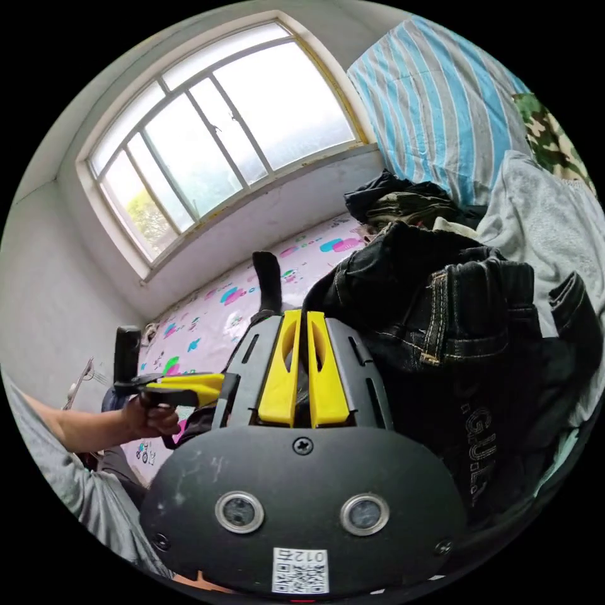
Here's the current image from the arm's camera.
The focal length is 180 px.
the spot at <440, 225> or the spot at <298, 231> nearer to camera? the spot at <440, 225>
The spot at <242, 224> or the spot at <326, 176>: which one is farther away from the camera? the spot at <242, 224>
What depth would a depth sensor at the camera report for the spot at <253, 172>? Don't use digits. one hundred seventy-nine centimetres
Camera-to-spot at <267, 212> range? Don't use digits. one hundred eighty-five centimetres
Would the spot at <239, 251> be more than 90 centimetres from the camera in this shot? yes
